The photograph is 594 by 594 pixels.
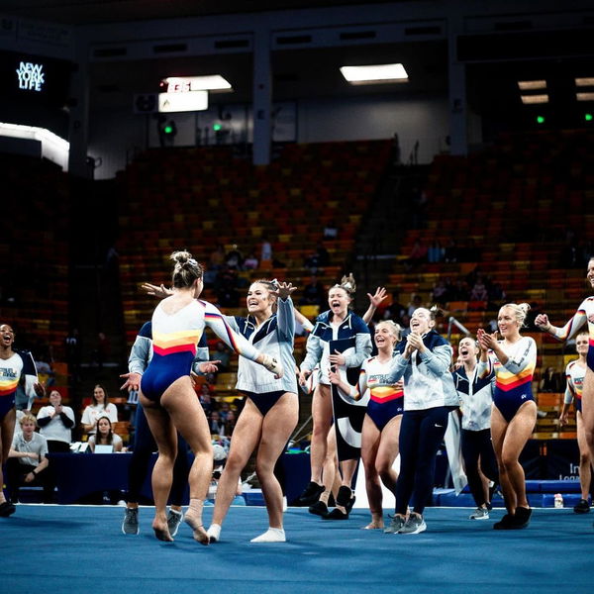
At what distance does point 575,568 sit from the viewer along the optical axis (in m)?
5.11

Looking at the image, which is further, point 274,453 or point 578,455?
point 578,455

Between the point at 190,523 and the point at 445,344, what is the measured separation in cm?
238

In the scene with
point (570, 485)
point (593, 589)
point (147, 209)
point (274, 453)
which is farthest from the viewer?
point (147, 209)

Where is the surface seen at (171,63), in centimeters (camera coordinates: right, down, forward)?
(-336, -625, 2623)

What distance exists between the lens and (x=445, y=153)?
2681 cm

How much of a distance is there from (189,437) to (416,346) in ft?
5.96

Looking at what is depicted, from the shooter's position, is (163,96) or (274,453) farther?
(163,96)

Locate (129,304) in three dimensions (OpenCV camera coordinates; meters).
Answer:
(-3.64, 0.16, 21.22)

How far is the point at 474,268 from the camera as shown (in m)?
19.4

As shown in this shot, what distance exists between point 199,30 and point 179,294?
20305 millimetres

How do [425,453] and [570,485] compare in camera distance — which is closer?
[425,453]

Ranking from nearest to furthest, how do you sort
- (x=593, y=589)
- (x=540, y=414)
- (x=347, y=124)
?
(x=593, y=589), (x=540, y=414), (x=347, y=124)

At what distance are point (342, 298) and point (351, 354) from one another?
525 mm

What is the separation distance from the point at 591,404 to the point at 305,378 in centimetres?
278

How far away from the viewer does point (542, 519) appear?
8500 mm

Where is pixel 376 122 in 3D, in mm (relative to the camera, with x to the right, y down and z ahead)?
(2404, -5271, 29500)

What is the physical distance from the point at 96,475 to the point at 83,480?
19 centimetres

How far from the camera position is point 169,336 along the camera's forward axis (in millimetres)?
6125

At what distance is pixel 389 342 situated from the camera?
8.16 m

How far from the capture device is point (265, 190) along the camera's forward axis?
24734mm

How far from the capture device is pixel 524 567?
5.14m

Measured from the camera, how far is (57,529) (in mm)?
7387
